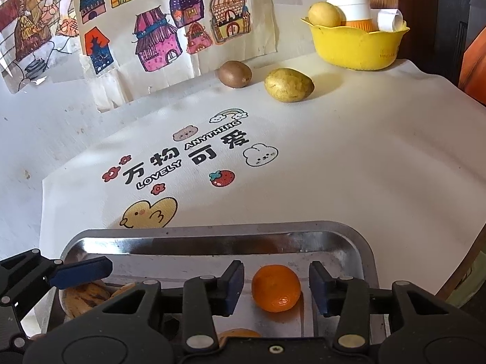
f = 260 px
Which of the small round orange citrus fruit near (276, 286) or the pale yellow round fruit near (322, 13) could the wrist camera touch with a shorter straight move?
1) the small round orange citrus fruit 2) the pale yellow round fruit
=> 1)
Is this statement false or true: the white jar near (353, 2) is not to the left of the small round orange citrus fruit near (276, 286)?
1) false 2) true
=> 2)
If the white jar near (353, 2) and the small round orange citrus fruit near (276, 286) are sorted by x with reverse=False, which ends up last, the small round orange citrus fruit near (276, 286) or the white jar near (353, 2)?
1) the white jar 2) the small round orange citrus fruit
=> 1)
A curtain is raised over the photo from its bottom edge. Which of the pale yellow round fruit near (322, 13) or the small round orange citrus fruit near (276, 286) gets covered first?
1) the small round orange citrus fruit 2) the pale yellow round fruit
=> 1)
